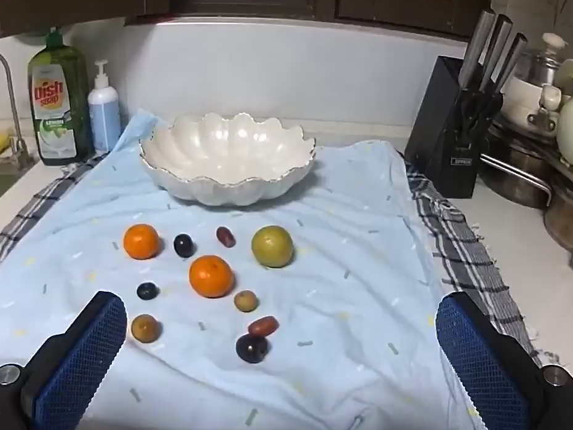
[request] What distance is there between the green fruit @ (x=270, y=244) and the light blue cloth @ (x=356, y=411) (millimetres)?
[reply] 213 millimetres.
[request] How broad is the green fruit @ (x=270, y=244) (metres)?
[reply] 0.048 metres.
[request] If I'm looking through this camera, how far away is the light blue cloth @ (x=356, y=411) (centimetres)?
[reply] 26.1 centimetres.
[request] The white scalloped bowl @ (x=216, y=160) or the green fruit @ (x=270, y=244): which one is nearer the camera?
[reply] The green fruit.
